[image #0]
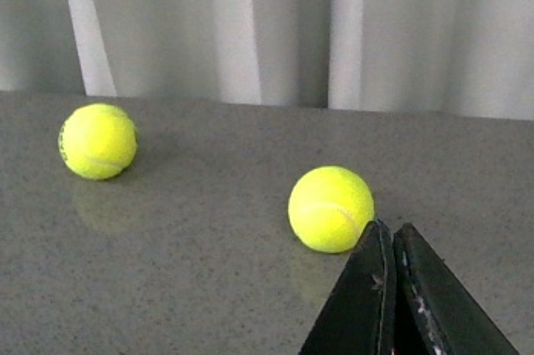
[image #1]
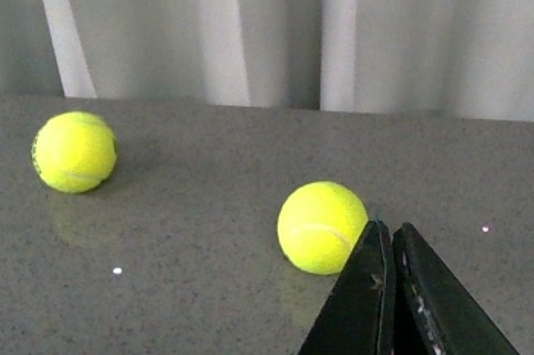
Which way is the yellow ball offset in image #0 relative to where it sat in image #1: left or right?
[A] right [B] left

A

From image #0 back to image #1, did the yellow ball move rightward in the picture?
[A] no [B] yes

A

